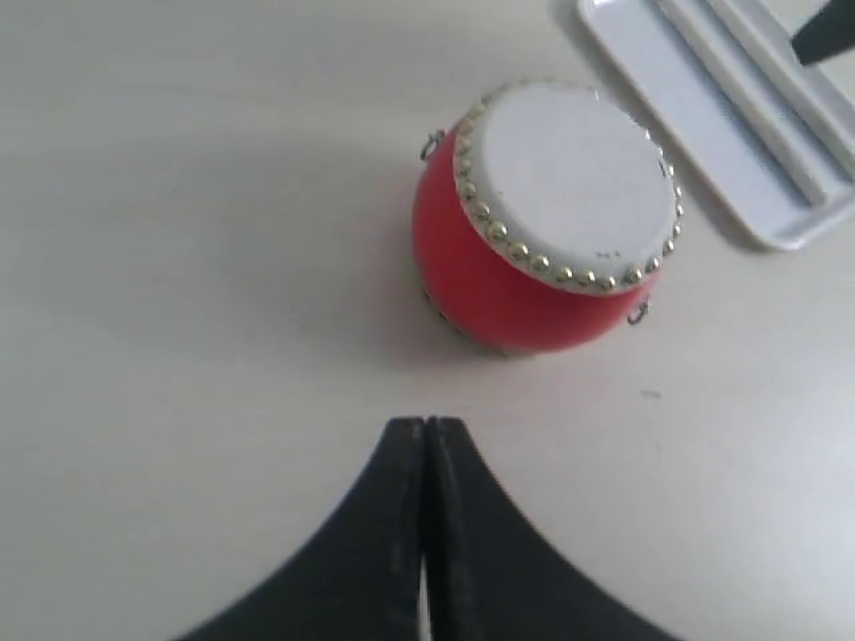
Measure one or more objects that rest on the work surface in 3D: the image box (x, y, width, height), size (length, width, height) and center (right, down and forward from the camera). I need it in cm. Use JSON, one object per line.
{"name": "red drum", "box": [413, 81, 270, 272], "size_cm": [12.5, 11.4, 10.7], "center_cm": [5.6, -4.4, 36.1]}

